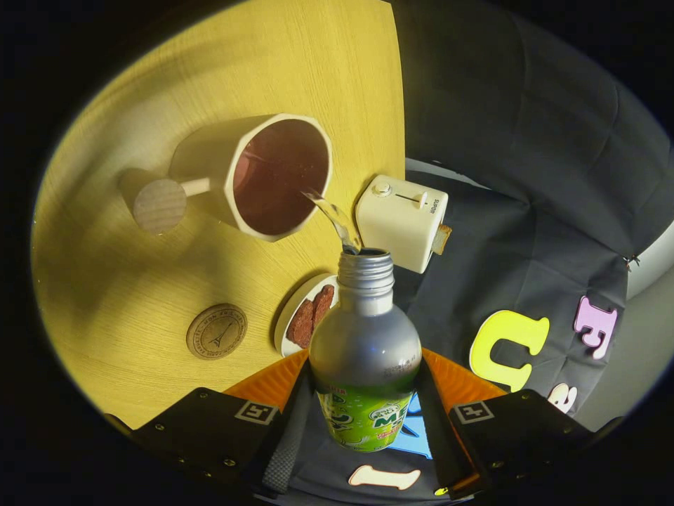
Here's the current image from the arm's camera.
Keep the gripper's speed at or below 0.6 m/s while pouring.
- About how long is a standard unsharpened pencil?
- About 19 cm
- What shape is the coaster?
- Round
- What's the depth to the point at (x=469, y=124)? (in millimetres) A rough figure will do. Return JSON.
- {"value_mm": 618}
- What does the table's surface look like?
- Light wood grain
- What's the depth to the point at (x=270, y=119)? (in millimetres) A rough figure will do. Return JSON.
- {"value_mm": 93}
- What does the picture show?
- A gripper tilts a silver and green bottle so that clear liquid pours into a cup on a wooden table, with a small toy toaster, a dish and foam letters nearby.
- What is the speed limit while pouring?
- The gripper should move at no more than 0.6 m/s.
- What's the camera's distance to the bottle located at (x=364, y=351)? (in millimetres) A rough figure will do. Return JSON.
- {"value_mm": 95}
